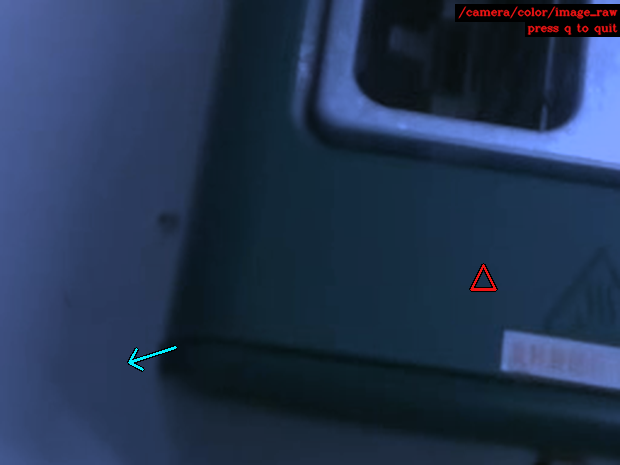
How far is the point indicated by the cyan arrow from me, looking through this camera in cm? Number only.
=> 37.7
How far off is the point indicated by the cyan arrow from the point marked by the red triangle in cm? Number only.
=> 18.1
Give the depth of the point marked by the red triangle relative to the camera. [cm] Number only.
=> 21.4
